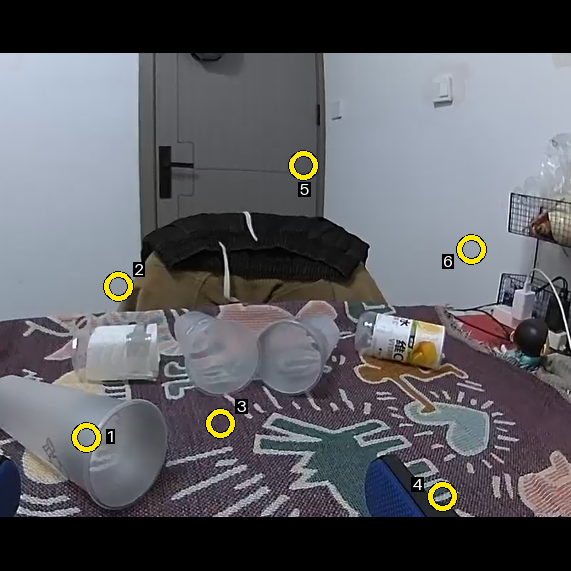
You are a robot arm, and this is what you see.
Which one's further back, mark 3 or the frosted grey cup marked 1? Mark 3 is farther.
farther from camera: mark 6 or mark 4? Looks like mark 6.
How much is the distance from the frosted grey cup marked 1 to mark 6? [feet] That's roughly 4.0 feet.
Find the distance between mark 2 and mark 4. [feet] ~5.6 feet
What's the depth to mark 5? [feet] Depth: 6.5 feet.
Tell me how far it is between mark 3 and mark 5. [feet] It comes to 5.7 feet.
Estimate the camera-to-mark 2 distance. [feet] I'd say 5.8 feet.
